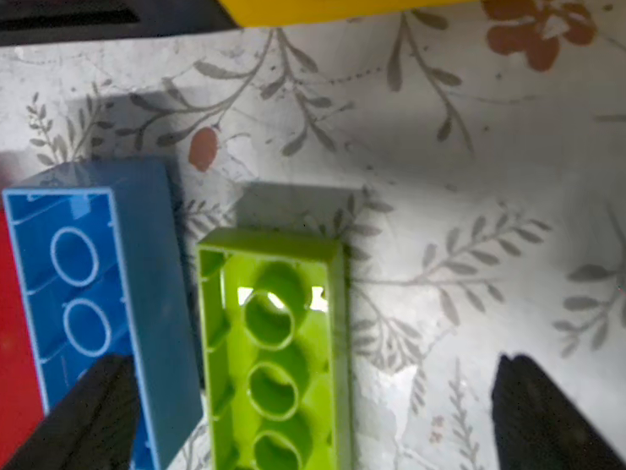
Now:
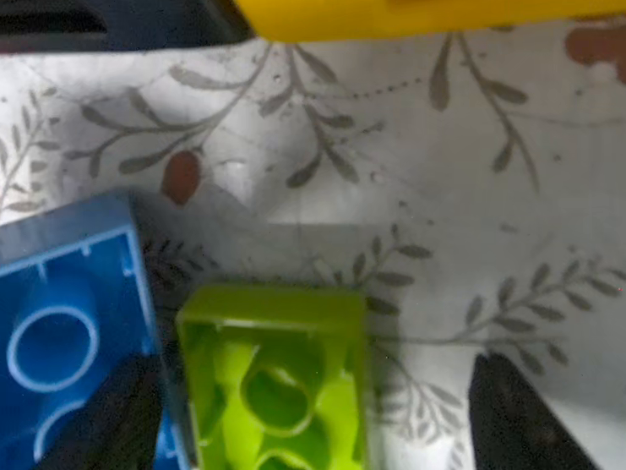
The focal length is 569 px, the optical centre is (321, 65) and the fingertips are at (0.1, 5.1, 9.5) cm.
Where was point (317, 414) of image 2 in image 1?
[298, 337]
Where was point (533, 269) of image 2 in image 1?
[472, 221]
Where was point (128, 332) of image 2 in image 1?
[156, 271]
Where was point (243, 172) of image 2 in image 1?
[249, 143]
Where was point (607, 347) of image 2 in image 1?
[534, 286]
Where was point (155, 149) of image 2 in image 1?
[184, 126]
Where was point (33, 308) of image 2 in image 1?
[88, 241]
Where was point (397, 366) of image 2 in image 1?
[369, 304]
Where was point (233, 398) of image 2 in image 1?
[235, 320]
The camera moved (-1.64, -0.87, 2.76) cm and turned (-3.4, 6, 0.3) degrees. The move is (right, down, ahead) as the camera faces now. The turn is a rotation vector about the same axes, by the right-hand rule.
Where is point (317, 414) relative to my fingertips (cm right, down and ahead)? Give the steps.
In image 1: (298, 337)
Lens distortion: small
With the camera's turn undone = (298, 337) rotated by (3.4, -6, -0.3) degrees = (241, 299)
Parallax in y = 299 - 414 = -115 px
Pixels from centre = 299 - 65 = 234 px
Depth = (focal length × move down - pixels from centre × move ahead) / parallax = (569 × (-0.87) - 234 × 2.76) / (-115) = (-495.03 - 645.84) / (-115) = -1140.87 / (-115) = 9.9 cm
Right of the camera ≈ -0.1 cm
Down from the camera ≈ 5.7 cm
From the fingertips = (right, down, depth) - fingertips = (-0.1, 5.7, 9.9) - (0.1, 5.1, 9.5) = (-0.2, 0.6, 0.4) cm
Is that point where the fingertips would close? yes
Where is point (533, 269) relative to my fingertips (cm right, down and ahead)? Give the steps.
In image 1: (472, 221)
Lens distortion: small
With the camera's turn undone = (472, 221) rotated by (3.4, -6, -0.3) degrees = (409, 182)
Parallax in x = 409 - 533 = -124 px
Pixels from centre = 409 - 321 = 88 px
Depth = (focal length × move right - pixels from centre × move ahead) / parallax = (569 × (-1.64) - 88 × 2.76) / (-124) = (-933.16 - 242.88) / (-124) = -1176.04 / (-124) = 9.5 cm
Right of the camera ≈ 3.6 cm
Down from the camera ≈ 3.2 cm
From the fingertips = (right, down, depth) - fingertips = (3.6, 3.2, 9.5) - (0.1, 5.1, 9.5) = (3.5, -1.9, 0.0) cm
Is that point where the fingertips would close? maybe
